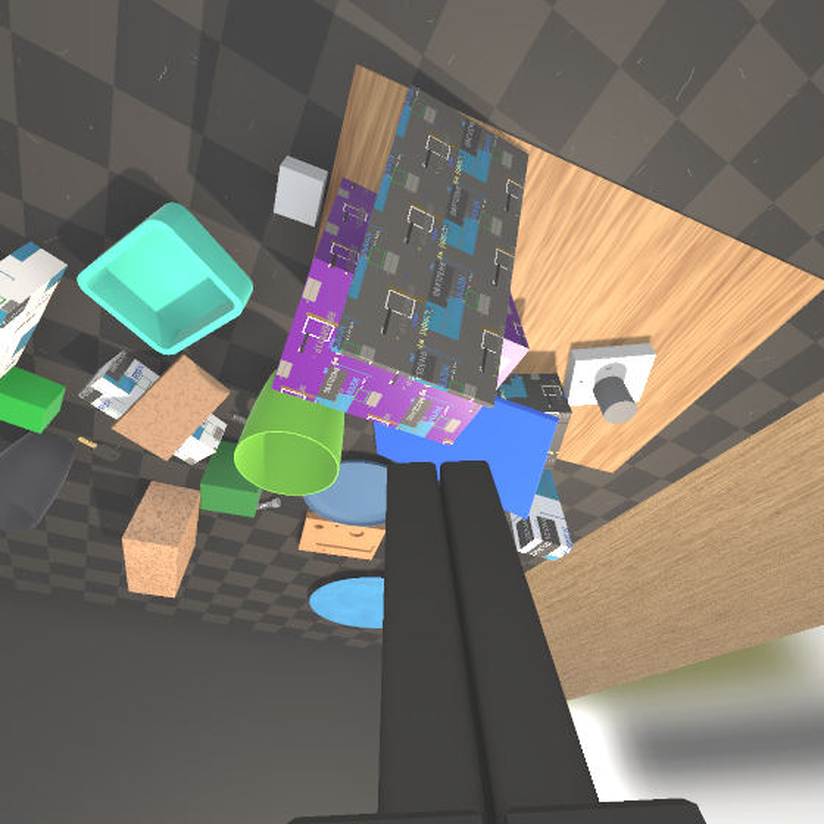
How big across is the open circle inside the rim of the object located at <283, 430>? approx. 91 mm
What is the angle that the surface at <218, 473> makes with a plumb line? approx. 0 deg
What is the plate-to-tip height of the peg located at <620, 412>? approx. 36 mm
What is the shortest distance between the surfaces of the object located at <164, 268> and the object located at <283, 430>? approx. 70 mm
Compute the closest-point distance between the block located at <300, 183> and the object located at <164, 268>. approx. 66 mm
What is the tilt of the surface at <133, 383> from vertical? approx. 0 deg
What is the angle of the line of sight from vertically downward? approx. 45 deg
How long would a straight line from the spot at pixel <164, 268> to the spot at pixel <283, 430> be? approx. 170 mm
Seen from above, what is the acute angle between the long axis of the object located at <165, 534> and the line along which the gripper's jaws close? approx. 68 deg
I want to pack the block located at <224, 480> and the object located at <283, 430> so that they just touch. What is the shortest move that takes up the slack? approx. 37 mm
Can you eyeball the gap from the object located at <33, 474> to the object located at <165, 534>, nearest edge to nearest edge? approx. 81 mm
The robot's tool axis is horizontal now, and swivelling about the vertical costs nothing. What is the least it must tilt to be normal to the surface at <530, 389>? approx. 0 deg
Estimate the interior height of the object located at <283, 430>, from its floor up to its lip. approx. 95 mm
